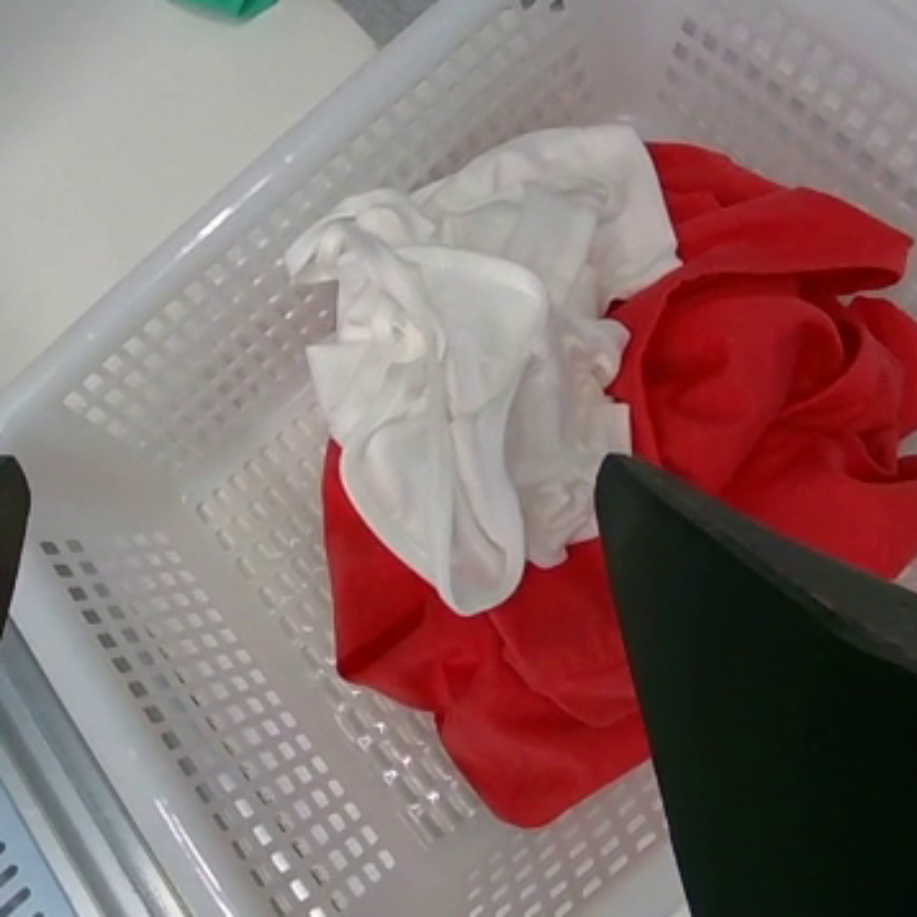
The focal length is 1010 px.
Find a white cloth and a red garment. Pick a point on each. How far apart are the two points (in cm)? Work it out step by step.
White cloth: at (471, 363), depth ≈ 30.2 cm
Red garment: at (771, 389), depth ≈ 31.1 cm
Gap in the image plane ≈ 9.6 cm
Depth gap = 31.1 − 30.2 = 0.9 cm
Distance = √(gap in the image plane² + depth gap²) = √(9.6² + 0.9²) = 9.6 cm
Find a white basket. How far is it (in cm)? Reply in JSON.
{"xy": [317, 828], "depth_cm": 35.3}
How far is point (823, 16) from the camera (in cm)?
33.3
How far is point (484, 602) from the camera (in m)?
0.30
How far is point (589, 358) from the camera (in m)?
0.31
